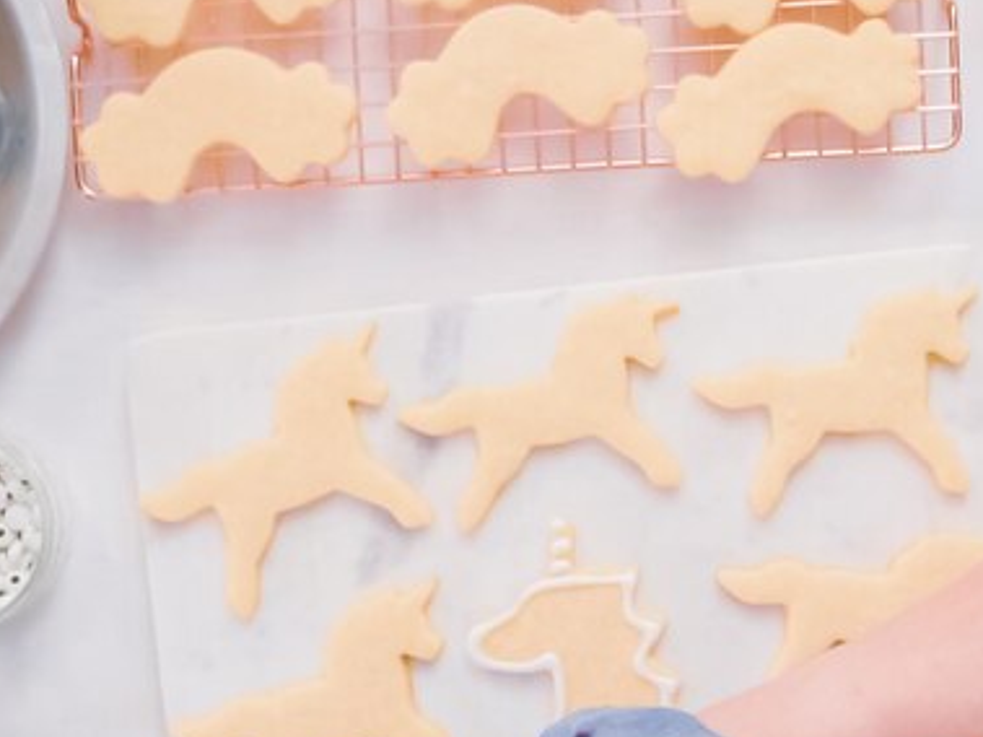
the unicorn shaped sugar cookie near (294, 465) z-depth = 0.95 m
